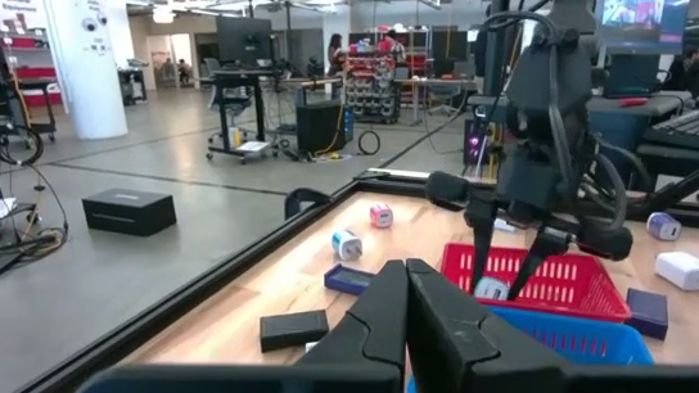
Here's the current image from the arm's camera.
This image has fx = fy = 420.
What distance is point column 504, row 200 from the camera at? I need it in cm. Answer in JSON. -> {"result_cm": 37.5}
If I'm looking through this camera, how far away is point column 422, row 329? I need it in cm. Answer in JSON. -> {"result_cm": 8.2}
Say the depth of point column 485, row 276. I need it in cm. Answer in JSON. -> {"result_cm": 44.5}
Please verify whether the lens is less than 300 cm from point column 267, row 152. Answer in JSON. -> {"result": false}
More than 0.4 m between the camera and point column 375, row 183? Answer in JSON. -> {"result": true}
